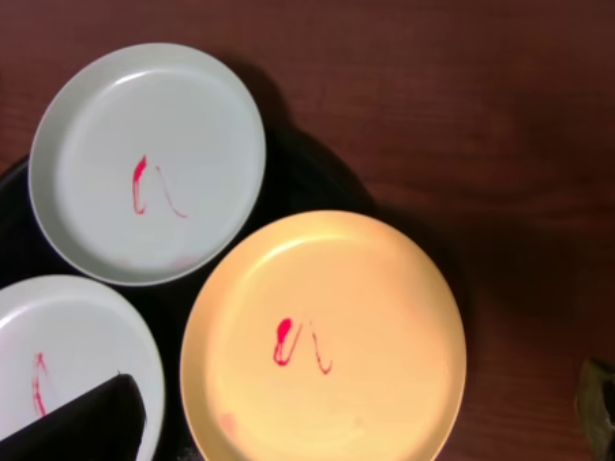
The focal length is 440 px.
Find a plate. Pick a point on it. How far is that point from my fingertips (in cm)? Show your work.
Where the fingertips would meet: pixel (345, 406), depth ~ 9.5 cm
Plate: pixel (325, 347), depth ~ 28.8 cm
Forward = object depth - fingertip depth = 28.8 - 9.5 = 19.3 cm
Right of the fingertips ~ -1.4 cm
Down from the fingertips ~ 3.2 cm
Straight-line distance = sqrt(forward**2 + right**2 + down**2) = sqrt(19.3**2 + (-1.4)**2 + 3.2**2) = 19.6 cm
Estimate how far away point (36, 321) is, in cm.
32.4
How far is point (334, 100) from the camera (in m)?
0.367
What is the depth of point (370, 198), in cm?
33.7
